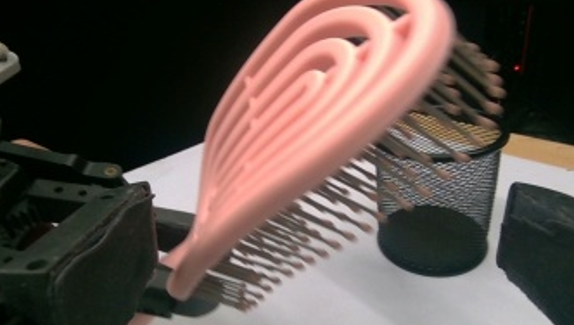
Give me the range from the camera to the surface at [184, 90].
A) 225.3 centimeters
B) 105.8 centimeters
B
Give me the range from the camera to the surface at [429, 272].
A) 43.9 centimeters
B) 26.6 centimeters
B
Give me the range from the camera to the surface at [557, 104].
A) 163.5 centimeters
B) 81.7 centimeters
A
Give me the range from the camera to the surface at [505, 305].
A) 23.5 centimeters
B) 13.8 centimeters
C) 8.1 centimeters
A
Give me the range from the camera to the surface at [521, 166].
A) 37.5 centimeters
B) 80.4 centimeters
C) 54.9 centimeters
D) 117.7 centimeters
A
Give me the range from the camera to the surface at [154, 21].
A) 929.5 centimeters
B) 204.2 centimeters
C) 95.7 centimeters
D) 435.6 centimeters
C
